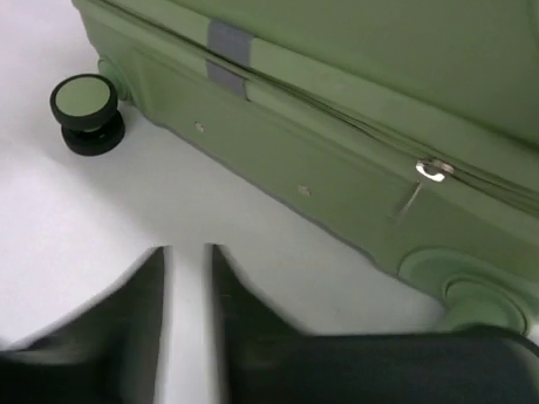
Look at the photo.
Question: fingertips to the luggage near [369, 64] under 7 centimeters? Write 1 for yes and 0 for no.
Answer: 0

